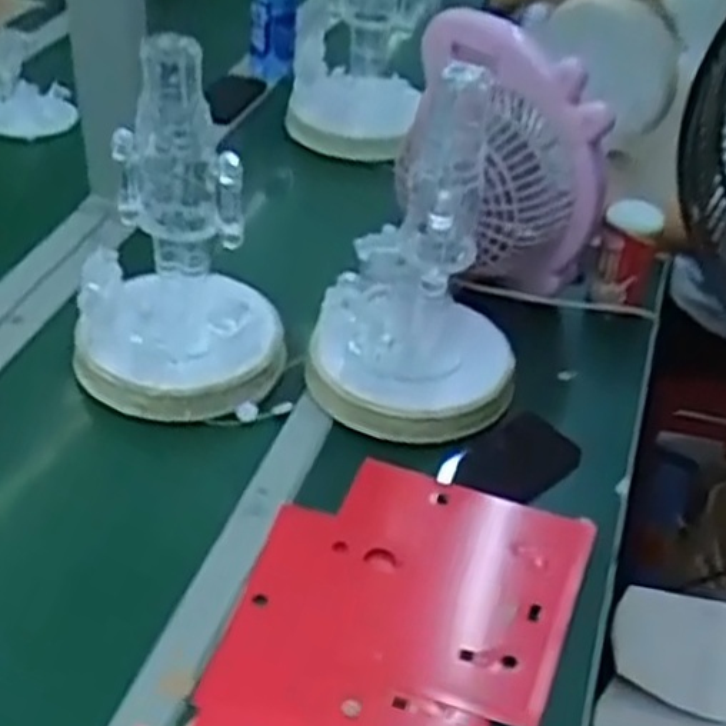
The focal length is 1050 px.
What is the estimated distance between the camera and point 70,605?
116.8 cm

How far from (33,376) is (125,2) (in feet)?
1.540

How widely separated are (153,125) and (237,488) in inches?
15.26

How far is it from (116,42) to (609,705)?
930 mm

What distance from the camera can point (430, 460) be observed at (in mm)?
993

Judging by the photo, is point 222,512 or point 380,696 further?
point 222,512

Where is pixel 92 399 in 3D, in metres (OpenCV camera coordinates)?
(-0.276, 0.038, 1.079)

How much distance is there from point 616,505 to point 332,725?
351 millimetres

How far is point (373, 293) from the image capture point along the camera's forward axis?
110.6 centimetres

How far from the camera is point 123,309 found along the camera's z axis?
1.077 metres

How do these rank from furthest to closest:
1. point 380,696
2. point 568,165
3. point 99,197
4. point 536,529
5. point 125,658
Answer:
point 99,197, point 125,658, point 568,165, point 536,529, point 380,696

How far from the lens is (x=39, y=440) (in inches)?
42.83

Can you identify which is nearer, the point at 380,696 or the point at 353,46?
the point at 380,696

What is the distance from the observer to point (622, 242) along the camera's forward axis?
114.0cm

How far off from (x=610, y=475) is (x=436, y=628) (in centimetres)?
24.9

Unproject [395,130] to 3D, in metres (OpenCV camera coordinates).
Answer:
(0.047, -0.335, 1.542)

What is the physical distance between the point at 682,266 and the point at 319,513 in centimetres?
76.7

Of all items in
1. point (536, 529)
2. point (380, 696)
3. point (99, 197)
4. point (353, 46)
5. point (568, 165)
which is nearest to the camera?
point (380, 696)

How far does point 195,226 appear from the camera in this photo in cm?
105.4

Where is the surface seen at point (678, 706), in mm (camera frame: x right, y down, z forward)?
(284, 309, 924)

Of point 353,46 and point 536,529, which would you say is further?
point 353,46

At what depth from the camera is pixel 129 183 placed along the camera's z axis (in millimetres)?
1057

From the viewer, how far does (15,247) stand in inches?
72.71
